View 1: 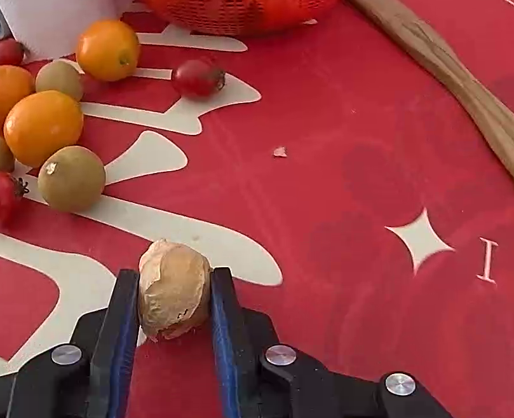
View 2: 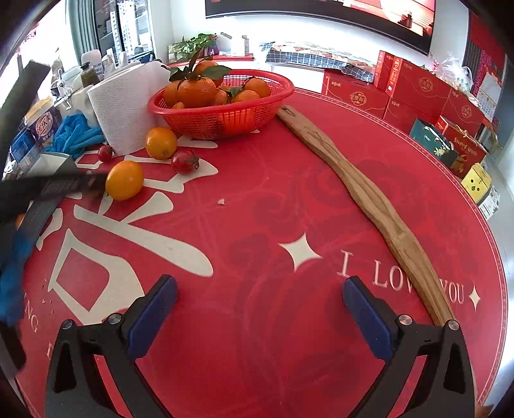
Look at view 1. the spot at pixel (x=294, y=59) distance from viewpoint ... 18.0 cm
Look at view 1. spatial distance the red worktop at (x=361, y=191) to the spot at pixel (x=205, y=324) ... 7.2 cm
